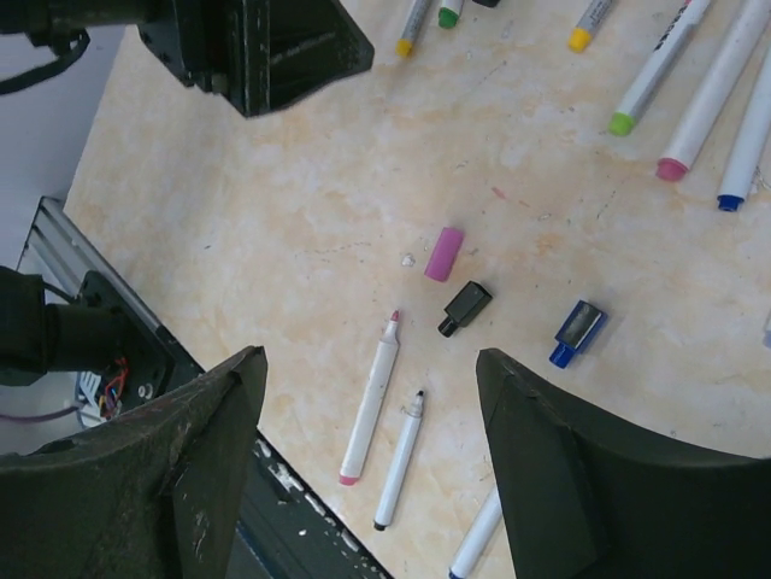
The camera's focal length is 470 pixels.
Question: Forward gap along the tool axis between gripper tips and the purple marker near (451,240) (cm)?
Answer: 11.6cm more.

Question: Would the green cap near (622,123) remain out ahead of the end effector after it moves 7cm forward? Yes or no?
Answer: Yes

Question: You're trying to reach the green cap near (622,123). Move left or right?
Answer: Looks like right.

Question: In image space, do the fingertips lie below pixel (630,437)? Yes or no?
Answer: No.

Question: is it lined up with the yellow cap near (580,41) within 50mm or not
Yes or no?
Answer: No

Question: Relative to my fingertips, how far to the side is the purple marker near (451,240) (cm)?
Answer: 4.2cm to the right.

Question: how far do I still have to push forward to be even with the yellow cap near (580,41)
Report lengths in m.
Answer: 0.173m ahead.

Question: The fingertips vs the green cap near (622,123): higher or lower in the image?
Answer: The fingertips are lower in the image.

